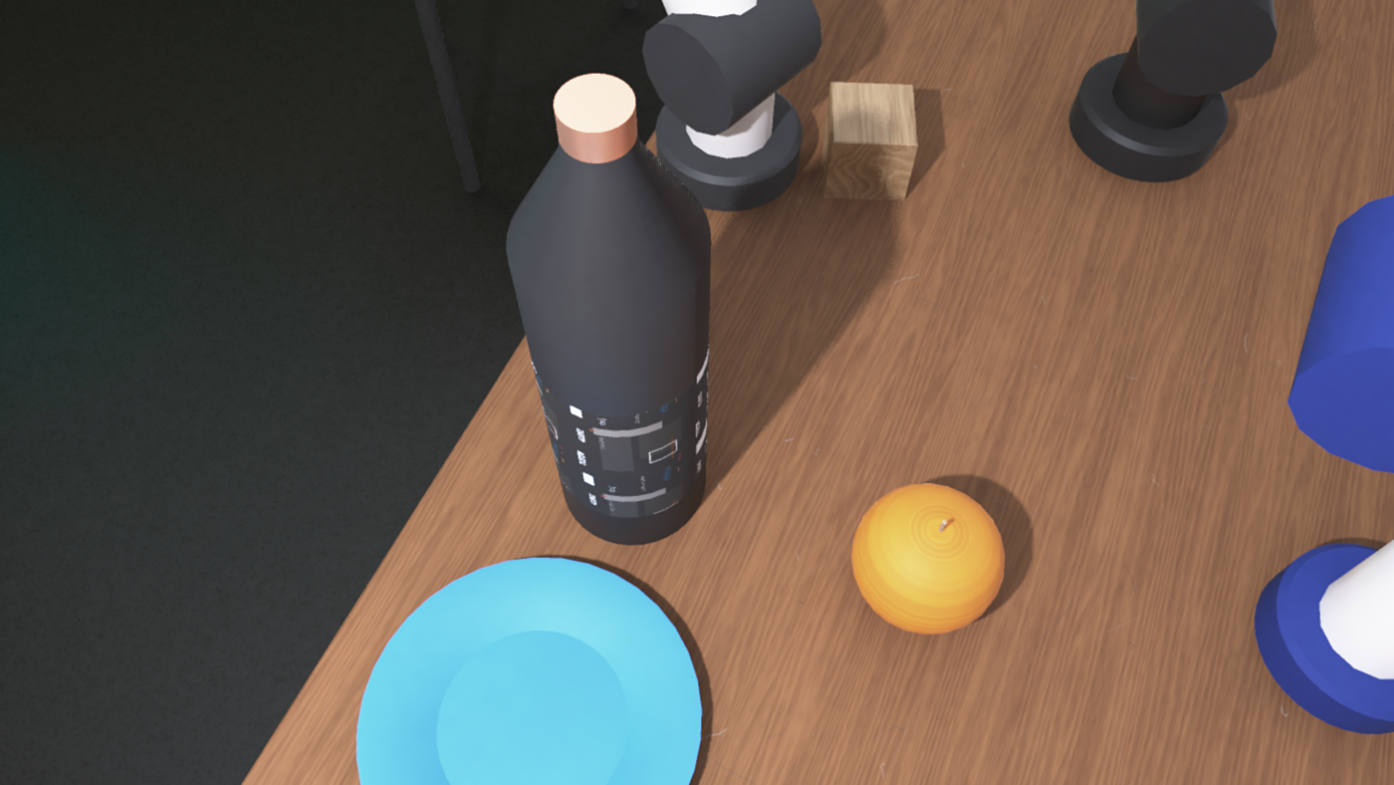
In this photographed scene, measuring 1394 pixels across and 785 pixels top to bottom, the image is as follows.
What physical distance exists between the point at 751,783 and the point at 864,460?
0.206 meters

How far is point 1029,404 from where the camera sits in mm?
692

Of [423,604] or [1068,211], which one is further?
[1068,211]

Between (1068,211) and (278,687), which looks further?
(278,687)

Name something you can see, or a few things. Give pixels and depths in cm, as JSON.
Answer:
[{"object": "bottle", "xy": [616, 318], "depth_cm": 44.1}]

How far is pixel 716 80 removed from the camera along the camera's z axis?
2.190 ft

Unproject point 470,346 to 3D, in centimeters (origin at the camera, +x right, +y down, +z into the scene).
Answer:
(-36.0, -7.4, 171.8)

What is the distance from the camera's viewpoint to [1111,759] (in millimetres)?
580

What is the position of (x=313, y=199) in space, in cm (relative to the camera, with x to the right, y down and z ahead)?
(-66.4, -33.3, 187.1)

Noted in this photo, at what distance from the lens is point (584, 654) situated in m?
0.604

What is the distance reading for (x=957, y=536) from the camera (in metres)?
0.564

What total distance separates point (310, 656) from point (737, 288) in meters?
1.003

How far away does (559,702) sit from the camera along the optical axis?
590 mm

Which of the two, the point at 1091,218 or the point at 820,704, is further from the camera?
the point at 1091,218

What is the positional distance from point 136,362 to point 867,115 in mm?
1390

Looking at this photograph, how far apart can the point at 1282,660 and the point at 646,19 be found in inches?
70.97

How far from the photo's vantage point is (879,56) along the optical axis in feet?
2.806

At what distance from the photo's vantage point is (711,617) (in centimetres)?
61.9
